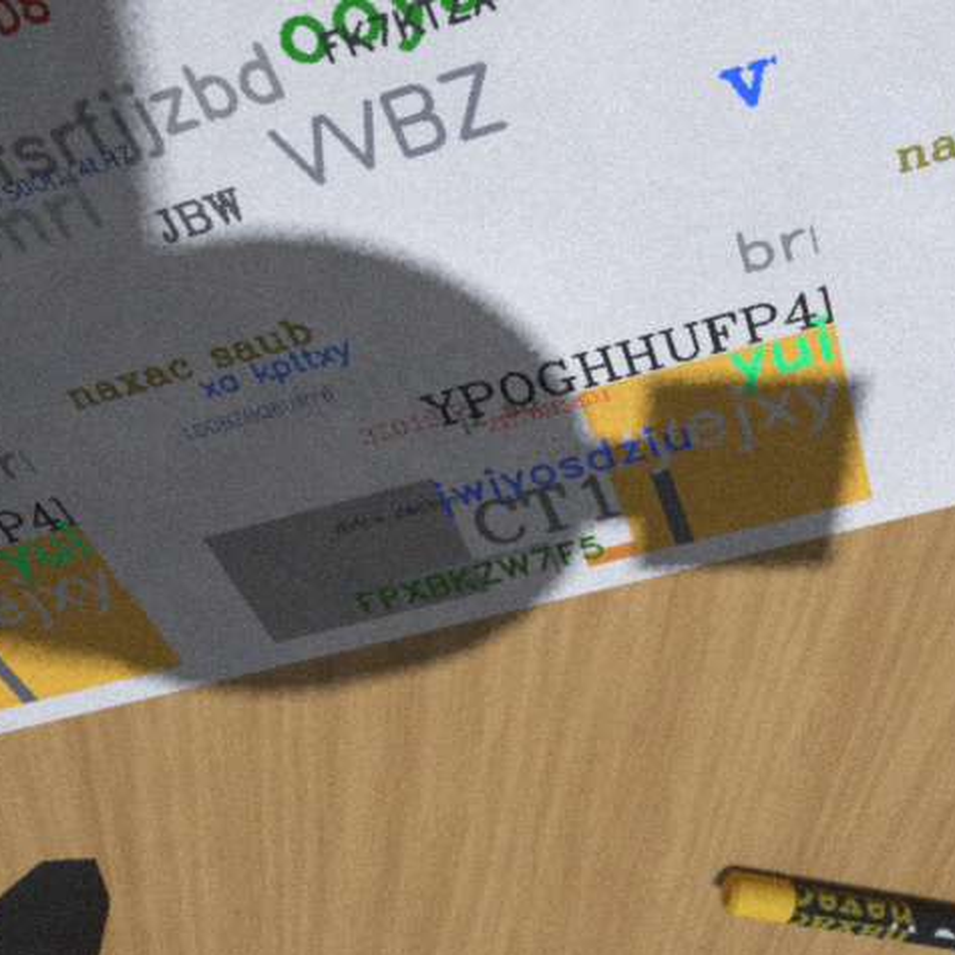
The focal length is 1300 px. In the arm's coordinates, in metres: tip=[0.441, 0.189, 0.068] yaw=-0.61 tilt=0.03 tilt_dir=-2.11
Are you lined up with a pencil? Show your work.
Pencil: at (867, 915)
Going straight down, the gripper lands at: (543, 425)
Error right in the image ~ 0.056 m
Error up in the image ~ -0.107 m
Image right, in the arm's axes = (cos(yaw), sin(yaw)) = (cos(-0.61), sin(-0.61)) = (0.820, -0.573)
Image up, in the arm's axes = (-sin(yaw), cos(yaw)) = (0.573, 0.820)
Move = error right * image right + error up * image up = 0.056 * (0.820, -0.573) + (-0.107) * (0.573, 0.820) = (-0.015, -0.120) m
New position = tip + move = (0.441, 0.189) + (-0.015, -0.120) = (0.426, 0.069) m
Length of the move = sqrt((-0.015)**2 + (-0.120)**2) = 0.121 m
Lined up (within 0.02 m)? 0.121 >= 0.02, so no
